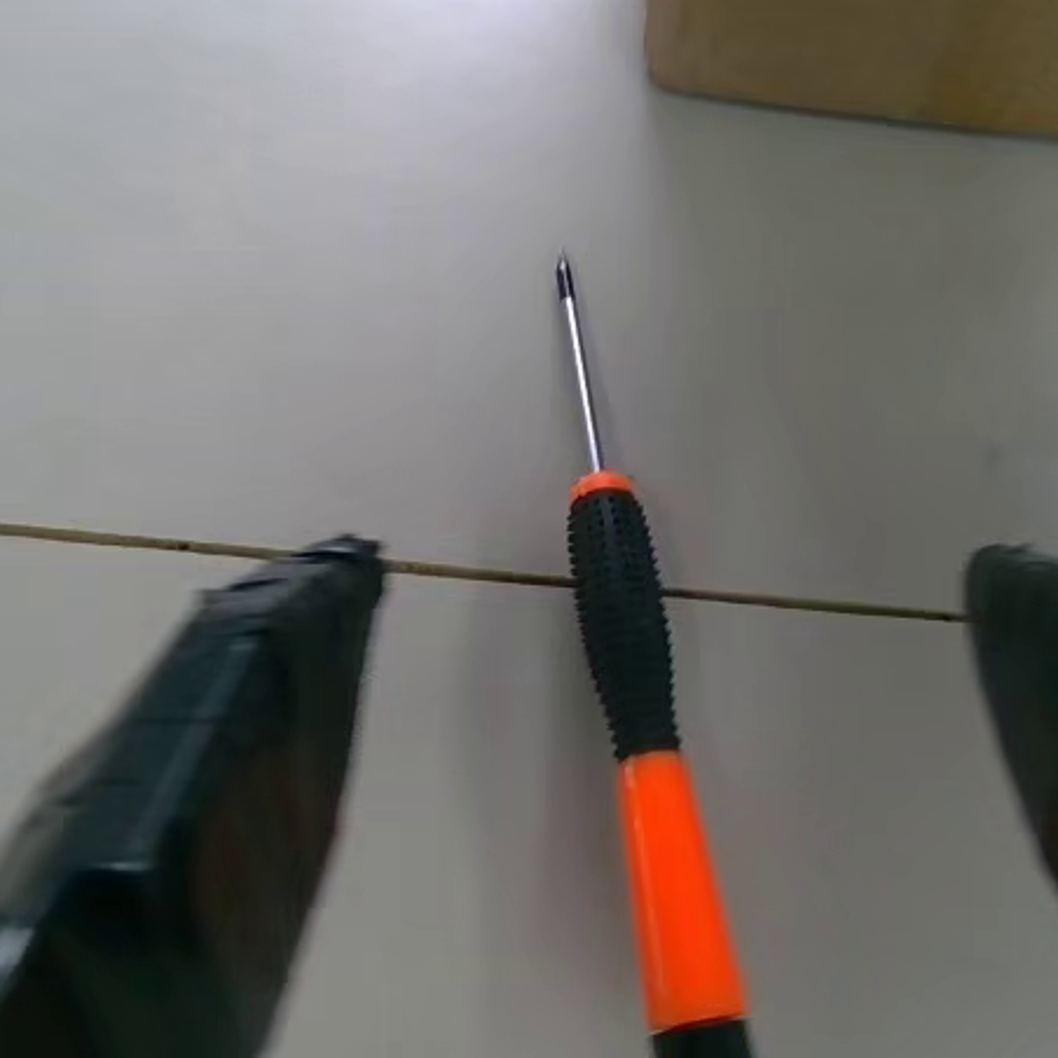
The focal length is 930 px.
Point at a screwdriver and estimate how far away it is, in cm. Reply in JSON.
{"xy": [689, 963], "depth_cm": 11.6}
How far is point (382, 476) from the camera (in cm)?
17.5
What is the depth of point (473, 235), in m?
0.203
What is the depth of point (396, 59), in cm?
22.3
